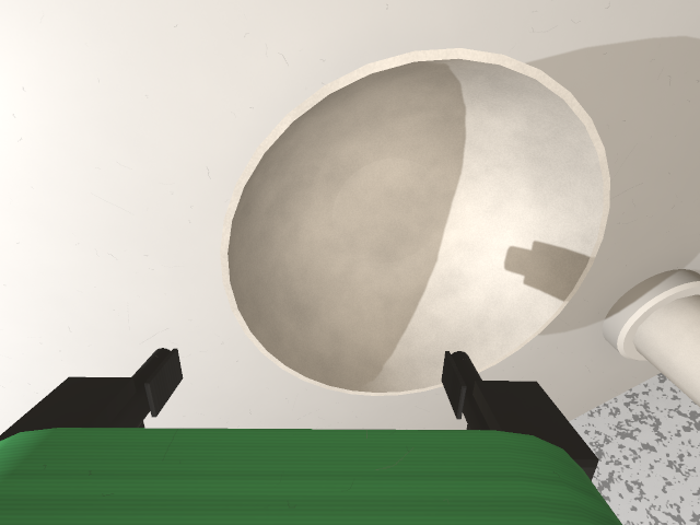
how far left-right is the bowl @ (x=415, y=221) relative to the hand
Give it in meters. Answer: right: 0.056 m
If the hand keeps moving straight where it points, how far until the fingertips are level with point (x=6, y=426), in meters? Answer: 0.121 m
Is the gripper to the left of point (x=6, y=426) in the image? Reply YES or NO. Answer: NO
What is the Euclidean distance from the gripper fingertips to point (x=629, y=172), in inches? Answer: 9.7 in
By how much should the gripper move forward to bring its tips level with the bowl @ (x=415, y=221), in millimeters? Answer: 119 mm
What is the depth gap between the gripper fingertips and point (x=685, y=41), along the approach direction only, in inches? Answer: 4.6 in
